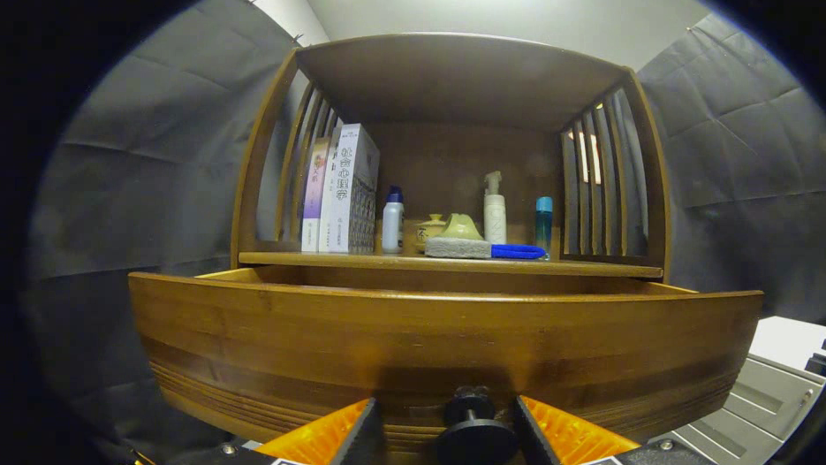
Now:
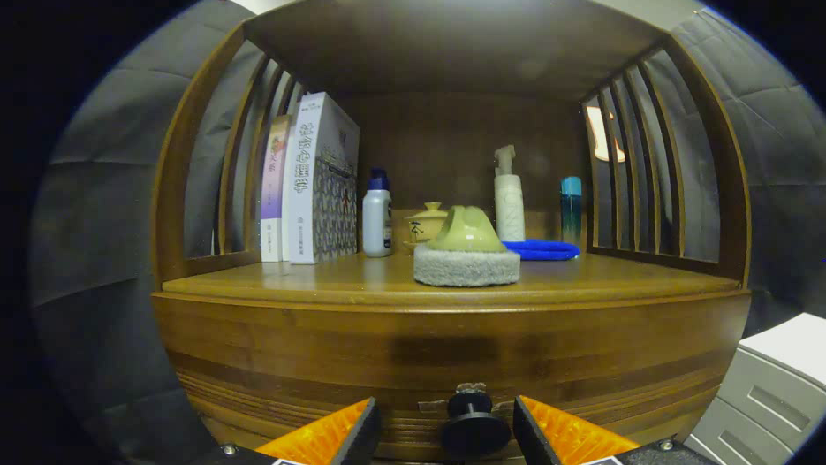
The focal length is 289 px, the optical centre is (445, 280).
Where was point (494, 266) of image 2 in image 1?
[474, 246]
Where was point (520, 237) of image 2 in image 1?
[502, 242]
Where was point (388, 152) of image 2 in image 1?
[403, 173]
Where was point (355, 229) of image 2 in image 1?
[373, 232]
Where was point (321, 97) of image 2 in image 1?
[357, 128]
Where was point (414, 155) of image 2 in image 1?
[422, 176]
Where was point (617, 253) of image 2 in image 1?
[581, 258]
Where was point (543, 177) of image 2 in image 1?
[524, 196]
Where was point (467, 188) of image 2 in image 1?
[463, 204]
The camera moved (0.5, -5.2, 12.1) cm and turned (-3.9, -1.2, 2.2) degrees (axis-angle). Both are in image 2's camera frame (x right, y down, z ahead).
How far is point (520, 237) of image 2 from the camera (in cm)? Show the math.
Match in image 1: (502, 242)
Lens distortion: small
Corrected for the turn = (502, 242) rotated by (3.9, 1.2, -2.2) degrees = (507, 219)
Parallax in y = 219 - 237 = -18 px
Pixels from centre = 219 - 280 = -61 px
Depth = (focal length * move down - pixels from centre * move ahead) / parallax = (289 * (-5.2) - (-61) * 12.1) / (-18) = (-1502.8 - (-738.1)) / (-18) = -764.7 / (-18) = 42.5 cm
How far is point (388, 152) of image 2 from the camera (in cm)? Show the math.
Match in image 1: (403, 173)
Lens distortion: too large to triangulate
Depth ≈ 47.7 cm
